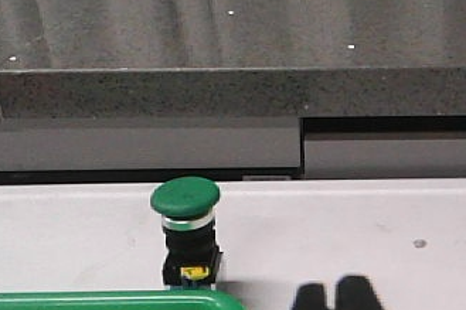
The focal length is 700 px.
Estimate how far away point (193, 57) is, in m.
0.55
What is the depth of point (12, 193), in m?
0.56
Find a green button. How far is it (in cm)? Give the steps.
Pixel: (184, 197)
Endpoints: (150, 198), (218, 198)
Span in the image = 218 - 150 = 68 px
Real span ~ 3.8 cm
Depth = focal length * real span / span in the image = 700 * 3.8 / 68 = 39.1 cm
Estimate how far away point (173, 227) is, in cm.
38.3
